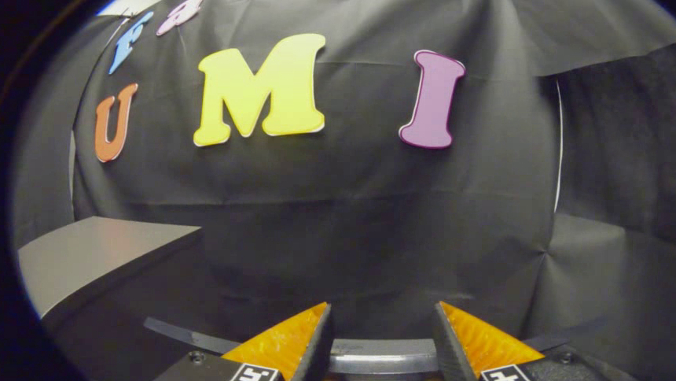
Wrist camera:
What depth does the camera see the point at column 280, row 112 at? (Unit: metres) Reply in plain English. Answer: The estimated depth of the point at column 280, row 112 from the camera is 0.565 m.
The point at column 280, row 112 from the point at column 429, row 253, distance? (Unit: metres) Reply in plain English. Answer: The distance from the point at column 280, row 112 to the point at column 429, row 253 is 0.586 m.
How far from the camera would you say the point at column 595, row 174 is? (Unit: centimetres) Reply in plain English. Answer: The distance from the camera to the point at column 595, row 174 is 33.1 cm.
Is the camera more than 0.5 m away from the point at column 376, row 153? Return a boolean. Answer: True
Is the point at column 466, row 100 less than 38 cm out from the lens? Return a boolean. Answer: False
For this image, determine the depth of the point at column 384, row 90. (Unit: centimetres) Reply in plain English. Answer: The range from the camera to the point at column 384, row 90 is 56.1 cm.
